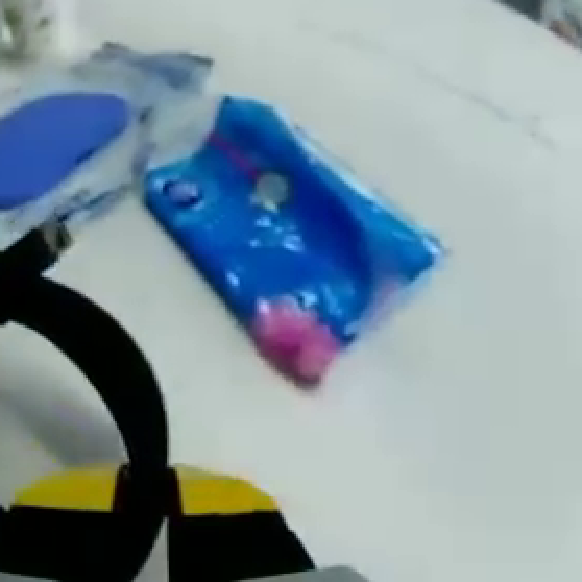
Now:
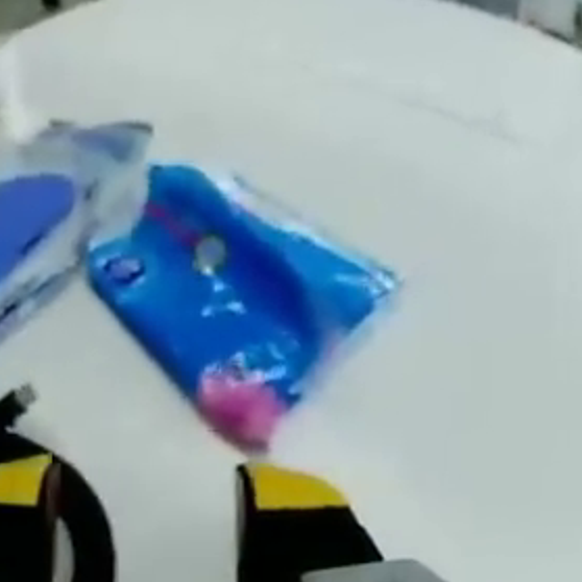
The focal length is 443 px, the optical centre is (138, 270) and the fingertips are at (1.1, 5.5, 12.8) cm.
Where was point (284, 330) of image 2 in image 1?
[341, 273]
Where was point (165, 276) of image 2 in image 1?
[224, 205]
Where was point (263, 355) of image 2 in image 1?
[318, 295]
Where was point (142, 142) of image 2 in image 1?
[201, 76]
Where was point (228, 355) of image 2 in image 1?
[285, 289]
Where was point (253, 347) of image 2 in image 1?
[308, 285]
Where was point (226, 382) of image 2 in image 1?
[282, 314]
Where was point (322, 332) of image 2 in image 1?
[378, 280]
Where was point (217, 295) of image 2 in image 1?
[276, 230]
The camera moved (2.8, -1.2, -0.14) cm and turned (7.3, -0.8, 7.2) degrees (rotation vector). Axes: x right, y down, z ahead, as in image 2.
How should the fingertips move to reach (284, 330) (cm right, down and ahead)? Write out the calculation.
Same point in image 1: (341, 273)
Lens distortion: too large to triangulate
Estimated depth ≈ 16.9 cm
Right of the camera ≈ 5.8 cm
Down from the camera ≈ 2.4 cm
Offset = (right, down, depth) - fingertips = (5.8, 2.4, 16.9) - (1.1, 5.5, 12.8) = (4.7, -3.1, 4.1) cm
If I closed now, would that point be between the fingertips? no
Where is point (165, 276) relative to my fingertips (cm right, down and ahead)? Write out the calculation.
Same point in image 1: (224, 205)
Lens distortion: small
With the camera's turn undone = (224, 205) rotated by (-7.3, 0.8, -7.2) degrees = (224, 251)
Disparity in x = 224 - 165 = 59 px
Pixels from centre = 224 - 138 = 86 px
Depth = (focal length * move right - pixels from centre * move ahead) / disparity = (443 * 2.8 - 86 * (-0.14)) / 59 = (1240.4 - (-12.04)) / 59 = 1252.44 / 59 = 21.2 cm
Right of the camera = (x - centre x) * depth / focal length = (165 - 138) * 21.2 / 443 = 1.3 cm
Down from the camera = (y - centre y) * depth / focal length = (276 - 270) * 21.2 / 443 = 0.3 cm
Offset = (right, down, depth) - fingertips = (1.3, 0.3, 21.2) - (1.1, 5.5, 12.8) = (0.2, -5.2, 8.4) cm
If I closed now, would that point be between the fingertips? no
